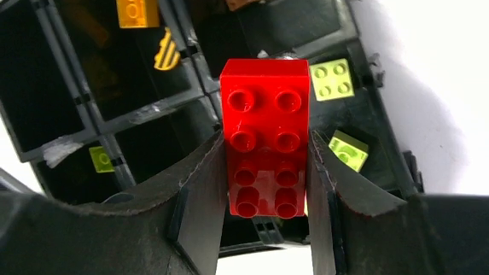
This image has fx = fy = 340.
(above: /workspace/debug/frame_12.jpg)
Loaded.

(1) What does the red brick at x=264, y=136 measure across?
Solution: 3.3 centimetres
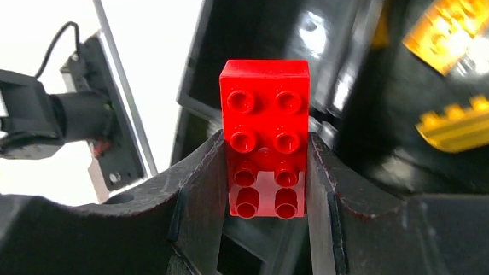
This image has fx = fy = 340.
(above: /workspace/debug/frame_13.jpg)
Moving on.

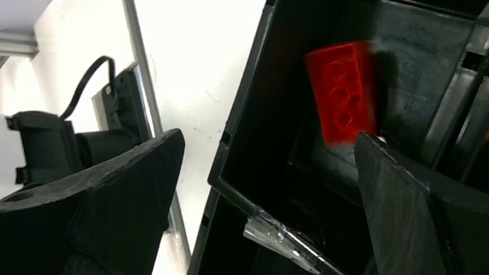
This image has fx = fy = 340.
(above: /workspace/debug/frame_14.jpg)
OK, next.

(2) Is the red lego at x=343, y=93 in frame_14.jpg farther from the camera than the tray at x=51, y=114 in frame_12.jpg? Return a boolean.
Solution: False
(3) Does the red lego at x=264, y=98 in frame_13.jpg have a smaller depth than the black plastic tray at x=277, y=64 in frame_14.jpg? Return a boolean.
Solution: True
